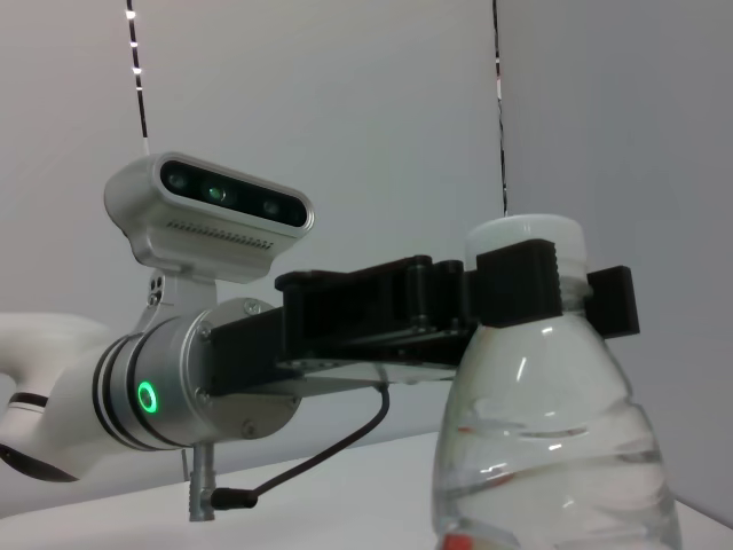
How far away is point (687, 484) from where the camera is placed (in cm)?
60.6

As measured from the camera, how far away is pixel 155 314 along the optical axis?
0.256m

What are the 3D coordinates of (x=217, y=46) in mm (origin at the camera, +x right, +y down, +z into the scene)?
(-163, -239, 723)

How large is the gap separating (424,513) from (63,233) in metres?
0.439

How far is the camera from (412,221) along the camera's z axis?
806 millimetres

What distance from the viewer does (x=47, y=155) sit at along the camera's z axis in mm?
679

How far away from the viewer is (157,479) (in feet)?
2.453

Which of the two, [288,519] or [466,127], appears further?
[466,127]

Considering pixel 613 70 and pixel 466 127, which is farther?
pixel 466 127

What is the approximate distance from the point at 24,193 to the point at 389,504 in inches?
18.03

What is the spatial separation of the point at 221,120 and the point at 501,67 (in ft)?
1.080

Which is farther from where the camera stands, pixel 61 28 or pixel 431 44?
pixel 431 44

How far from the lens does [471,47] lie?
31.70 inches

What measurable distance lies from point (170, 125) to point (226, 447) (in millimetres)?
354

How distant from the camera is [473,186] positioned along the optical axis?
0.824m

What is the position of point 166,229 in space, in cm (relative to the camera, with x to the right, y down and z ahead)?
(-7.5, -1.7, 25.3)

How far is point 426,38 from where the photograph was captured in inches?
31.05

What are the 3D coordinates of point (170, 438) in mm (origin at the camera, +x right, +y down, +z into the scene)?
(-69, 54, 234)

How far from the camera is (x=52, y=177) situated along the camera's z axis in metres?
0.682

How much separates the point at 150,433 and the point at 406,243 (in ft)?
1.926

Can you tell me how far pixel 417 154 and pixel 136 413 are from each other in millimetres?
607

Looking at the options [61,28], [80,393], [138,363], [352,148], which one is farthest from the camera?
[352,148]

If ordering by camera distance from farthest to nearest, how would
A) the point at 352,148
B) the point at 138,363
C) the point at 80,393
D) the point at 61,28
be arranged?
the point at 352,148, the point at 61,28, the point at 80,393, the point at 138,363
